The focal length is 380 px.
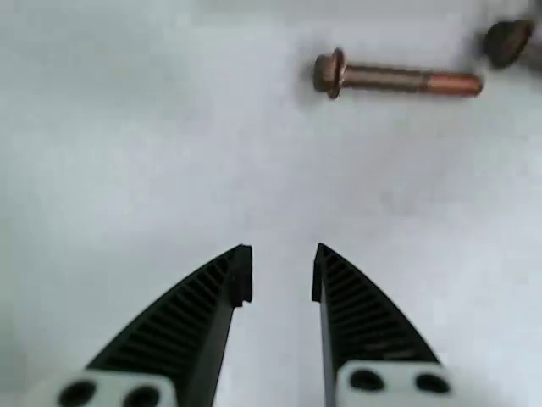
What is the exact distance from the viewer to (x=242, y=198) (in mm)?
203

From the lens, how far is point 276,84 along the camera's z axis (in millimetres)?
179

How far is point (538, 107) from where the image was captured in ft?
0.59

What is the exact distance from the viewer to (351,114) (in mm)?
185

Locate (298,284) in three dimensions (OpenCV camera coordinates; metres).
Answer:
(0.016, 0.048, 0.225)

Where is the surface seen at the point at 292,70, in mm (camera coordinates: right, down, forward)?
(10, -61, 177)

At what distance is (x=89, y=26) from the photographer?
0.561 ft

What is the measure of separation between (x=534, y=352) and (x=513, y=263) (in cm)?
7.2

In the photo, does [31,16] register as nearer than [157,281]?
Yes

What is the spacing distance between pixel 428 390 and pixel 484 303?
0.18 metres

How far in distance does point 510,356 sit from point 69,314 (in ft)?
0.91

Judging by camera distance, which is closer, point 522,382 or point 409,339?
point 409,339

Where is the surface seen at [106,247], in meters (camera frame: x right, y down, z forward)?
(-0.094, 0.025, 0.217)

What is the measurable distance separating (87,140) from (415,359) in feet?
0.58

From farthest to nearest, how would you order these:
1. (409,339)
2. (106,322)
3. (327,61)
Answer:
1. (106,322)
2. (327,61)
3. (409,339)

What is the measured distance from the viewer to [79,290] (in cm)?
23.0

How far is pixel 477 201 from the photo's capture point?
201mm

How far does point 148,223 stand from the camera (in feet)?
0.69

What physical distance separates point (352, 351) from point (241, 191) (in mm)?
128

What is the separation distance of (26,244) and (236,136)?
5.41 inches

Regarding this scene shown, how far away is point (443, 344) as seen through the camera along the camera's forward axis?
0.24m

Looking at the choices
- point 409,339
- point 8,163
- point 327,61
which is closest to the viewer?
point 409,339

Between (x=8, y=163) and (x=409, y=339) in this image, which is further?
(x=8, y=163)
